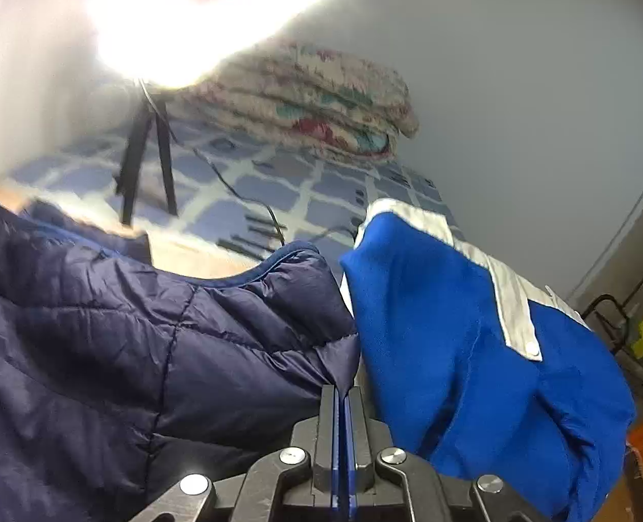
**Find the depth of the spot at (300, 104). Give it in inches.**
31.9 inches

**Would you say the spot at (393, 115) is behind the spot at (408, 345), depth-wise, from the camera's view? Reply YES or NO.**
YES

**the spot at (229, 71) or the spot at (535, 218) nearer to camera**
the spot at (229, 71)

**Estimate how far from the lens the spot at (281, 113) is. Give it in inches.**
32.5 inches

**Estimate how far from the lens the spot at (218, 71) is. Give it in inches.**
30.6 inches

